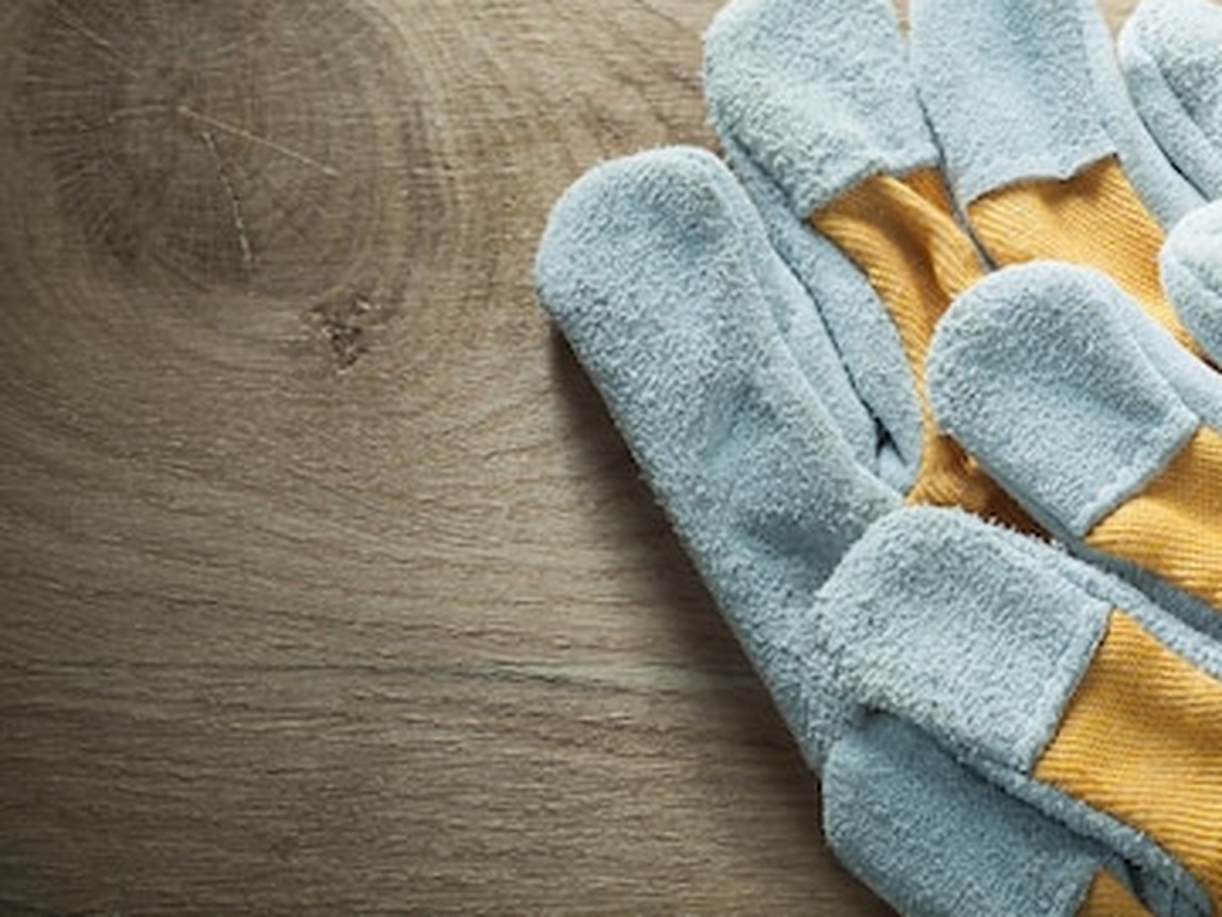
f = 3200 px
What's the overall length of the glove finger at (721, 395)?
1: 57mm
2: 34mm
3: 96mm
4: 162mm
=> 3
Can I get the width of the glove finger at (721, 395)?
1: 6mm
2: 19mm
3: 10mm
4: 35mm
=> 4
